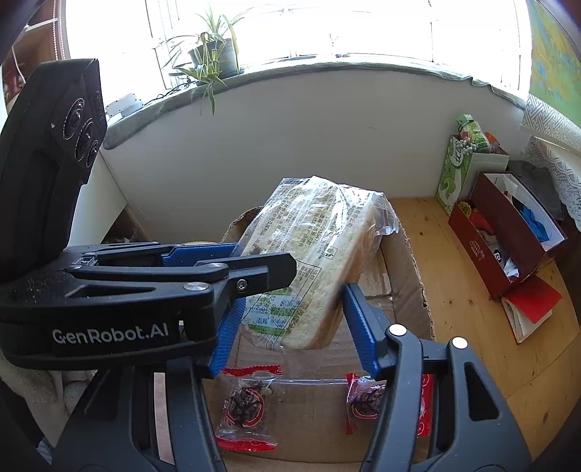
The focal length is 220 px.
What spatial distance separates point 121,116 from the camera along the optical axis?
0.553 m

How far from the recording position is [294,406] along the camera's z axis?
14.4 cm

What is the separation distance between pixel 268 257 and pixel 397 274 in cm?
14.7

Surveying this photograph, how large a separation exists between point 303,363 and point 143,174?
29.97 inches

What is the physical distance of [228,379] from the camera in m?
0.149

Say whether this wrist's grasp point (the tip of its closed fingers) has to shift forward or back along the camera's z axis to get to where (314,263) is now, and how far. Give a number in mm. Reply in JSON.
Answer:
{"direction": "back", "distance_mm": 18}

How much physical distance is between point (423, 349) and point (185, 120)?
66.7cm

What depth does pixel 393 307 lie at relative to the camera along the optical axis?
196 mm

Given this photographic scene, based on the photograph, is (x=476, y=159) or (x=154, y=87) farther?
(x=154, y=87)

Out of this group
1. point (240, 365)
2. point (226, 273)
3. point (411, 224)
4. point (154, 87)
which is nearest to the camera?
point (226, 273)

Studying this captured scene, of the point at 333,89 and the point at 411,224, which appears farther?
the point at 411,224

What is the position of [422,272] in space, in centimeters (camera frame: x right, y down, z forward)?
(33.0, 10.8, 49.2)

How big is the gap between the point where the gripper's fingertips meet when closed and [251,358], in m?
0.111

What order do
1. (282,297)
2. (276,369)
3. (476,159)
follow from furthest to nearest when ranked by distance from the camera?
(476,159)
(276,369)
(282,297)

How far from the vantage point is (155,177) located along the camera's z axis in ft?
2.105

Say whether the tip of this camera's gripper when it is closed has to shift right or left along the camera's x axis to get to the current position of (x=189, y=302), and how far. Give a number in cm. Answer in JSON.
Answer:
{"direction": "left", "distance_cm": 2.9}

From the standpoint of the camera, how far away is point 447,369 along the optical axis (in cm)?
5.1

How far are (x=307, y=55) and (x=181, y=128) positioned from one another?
857mm

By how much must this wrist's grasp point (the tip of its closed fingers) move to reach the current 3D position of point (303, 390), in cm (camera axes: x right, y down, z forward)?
(0.9, 10.0, 2.5)

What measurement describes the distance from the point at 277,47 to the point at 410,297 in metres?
1.315

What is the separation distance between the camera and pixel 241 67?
47.5 centimetres

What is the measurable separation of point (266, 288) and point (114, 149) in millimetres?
817

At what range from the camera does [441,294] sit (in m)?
0.435

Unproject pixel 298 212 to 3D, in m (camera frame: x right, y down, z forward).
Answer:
(0.004, -0.010, 0.131)

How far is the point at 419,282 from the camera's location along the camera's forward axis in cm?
14.8

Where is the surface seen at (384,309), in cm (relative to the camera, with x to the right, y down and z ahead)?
(9.1, 7.9, 19.7)

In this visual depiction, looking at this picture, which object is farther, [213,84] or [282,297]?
[213,84]
